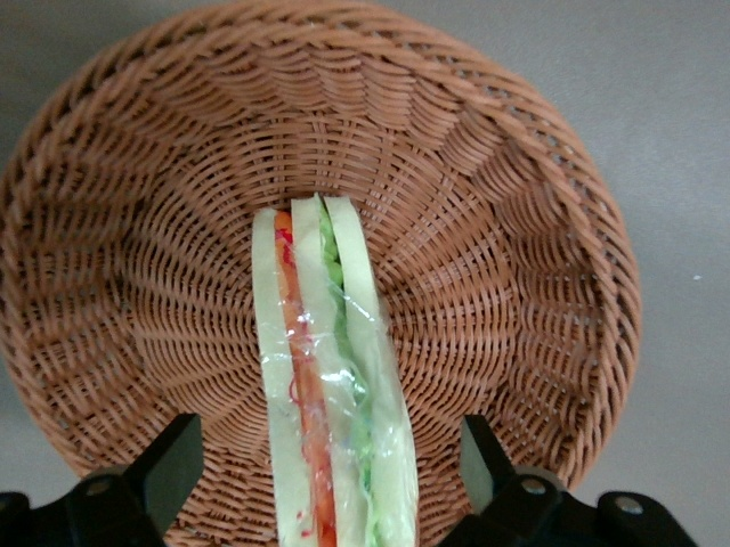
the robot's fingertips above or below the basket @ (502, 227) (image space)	below
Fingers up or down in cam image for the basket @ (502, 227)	up
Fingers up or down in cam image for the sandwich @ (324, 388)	up
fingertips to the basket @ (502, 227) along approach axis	64 mm
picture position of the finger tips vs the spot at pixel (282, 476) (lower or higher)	higher
